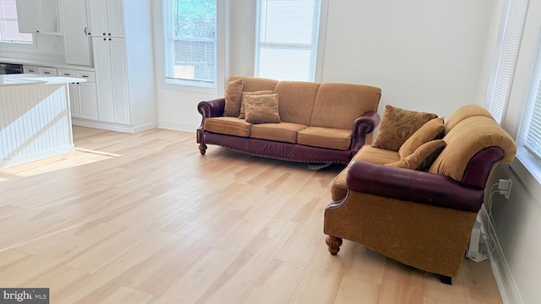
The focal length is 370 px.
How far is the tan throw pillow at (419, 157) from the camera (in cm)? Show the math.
Edge pixels: (391, 166), (442, 139)
Real size ~ 35.6 cm
Size in the image = sqrt((442 - 391)**2 + (166 - 139)**2) = 58 px
Depth = focal length * real size / size in the image = 370 * 35.6 / 58 = 227.1 cm
